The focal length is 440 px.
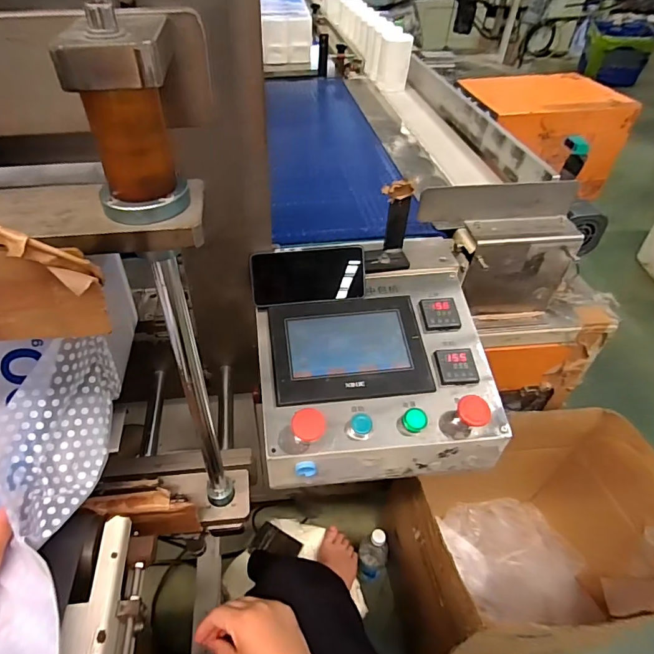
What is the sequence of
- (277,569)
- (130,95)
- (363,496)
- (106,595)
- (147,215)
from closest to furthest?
(130,95) < (147,215) < (106,595) < (277,569) < (363,496)

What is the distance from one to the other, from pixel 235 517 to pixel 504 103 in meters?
1.029

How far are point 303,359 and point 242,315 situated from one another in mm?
147

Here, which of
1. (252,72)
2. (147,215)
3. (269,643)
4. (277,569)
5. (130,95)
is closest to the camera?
(130,95)

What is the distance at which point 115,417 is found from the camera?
47.2 centimetres

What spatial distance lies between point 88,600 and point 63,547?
0.055 m

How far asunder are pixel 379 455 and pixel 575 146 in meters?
0.587

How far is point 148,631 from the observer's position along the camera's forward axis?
1040 millimetres

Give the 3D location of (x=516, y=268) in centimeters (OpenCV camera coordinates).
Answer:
(30.8, -9.7, 76.2)

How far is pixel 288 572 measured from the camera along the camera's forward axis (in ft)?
1.744

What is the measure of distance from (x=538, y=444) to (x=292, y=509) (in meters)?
0.688

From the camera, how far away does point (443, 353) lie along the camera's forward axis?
24.10 inches

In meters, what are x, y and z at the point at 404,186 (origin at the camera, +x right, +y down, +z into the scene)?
(0.105, -0.198, 0.632)

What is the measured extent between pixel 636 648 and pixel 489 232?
1.177 m

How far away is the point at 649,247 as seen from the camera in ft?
7.240

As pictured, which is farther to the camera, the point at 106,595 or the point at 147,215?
the point at 106,595

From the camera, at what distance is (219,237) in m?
0.581

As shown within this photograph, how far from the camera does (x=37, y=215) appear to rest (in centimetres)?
25.6

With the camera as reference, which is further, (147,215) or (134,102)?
(147,215)

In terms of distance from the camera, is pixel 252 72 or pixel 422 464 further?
pixel 422 464

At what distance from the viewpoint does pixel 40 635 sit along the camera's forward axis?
1.039 ft

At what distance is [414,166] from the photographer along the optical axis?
3.144 feet

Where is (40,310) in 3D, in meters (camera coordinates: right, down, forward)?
(-0.186, -0.011, 0.267)
